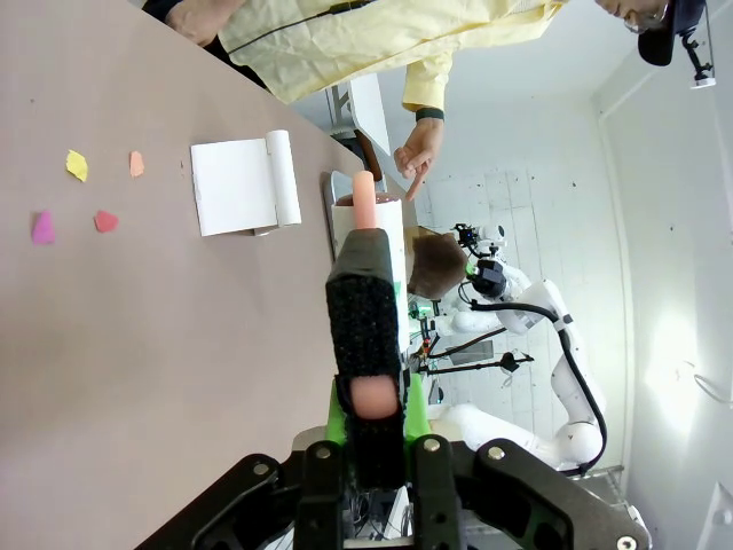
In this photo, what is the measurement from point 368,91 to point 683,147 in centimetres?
242.2

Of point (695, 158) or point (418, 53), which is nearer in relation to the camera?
point (418, 53)

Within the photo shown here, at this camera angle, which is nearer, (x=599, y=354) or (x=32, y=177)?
(x=32, y=177)

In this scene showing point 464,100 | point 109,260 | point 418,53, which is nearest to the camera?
point 109,260

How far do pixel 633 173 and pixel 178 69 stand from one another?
154.89 inches

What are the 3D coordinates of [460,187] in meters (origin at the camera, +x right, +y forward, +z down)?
(0.937, 4.321, -1.188)

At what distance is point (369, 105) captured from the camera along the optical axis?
5.089ft

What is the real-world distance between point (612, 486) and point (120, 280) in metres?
4.73

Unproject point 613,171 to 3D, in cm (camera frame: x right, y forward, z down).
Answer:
(244.4, 363.1, -128.5)

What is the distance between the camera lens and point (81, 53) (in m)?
0.24

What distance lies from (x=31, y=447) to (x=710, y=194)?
322.4 cm

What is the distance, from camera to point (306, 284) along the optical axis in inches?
27.16

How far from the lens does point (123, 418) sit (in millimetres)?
279

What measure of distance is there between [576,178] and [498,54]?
1.50 m

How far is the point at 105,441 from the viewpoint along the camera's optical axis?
0.837 ft

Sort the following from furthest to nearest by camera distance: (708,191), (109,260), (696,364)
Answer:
(696,364), (708,191), (109,260)

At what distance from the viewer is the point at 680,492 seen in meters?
2.42

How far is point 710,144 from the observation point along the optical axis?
1.96 m

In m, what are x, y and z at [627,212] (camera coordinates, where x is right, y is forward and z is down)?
(2.459, 3.470, -0.821)

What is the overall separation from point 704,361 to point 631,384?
143.6cm

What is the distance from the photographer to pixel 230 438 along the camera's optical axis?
0.42 metres

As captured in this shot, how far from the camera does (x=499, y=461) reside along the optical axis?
0.308 ft

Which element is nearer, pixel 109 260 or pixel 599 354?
pixel 109 260
